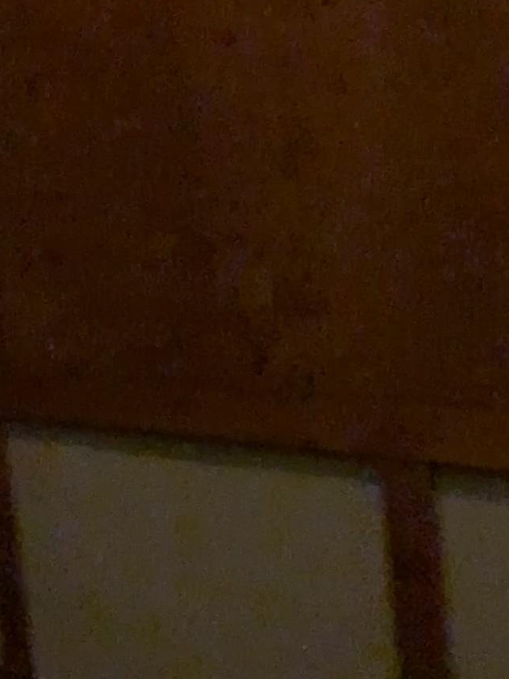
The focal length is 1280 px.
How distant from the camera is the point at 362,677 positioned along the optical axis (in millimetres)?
2472

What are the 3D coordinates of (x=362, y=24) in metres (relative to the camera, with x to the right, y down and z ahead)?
(0.19, -0.54, 2.17)

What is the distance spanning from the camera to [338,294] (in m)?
2.31

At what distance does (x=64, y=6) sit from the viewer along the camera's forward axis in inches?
106

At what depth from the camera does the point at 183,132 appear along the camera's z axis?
8.24 ft

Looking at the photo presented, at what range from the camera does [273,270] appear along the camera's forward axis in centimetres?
241

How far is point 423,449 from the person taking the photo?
7.40 feet

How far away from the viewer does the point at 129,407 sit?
2780 millimetres

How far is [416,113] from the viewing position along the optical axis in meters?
2.13

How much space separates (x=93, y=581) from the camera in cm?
300
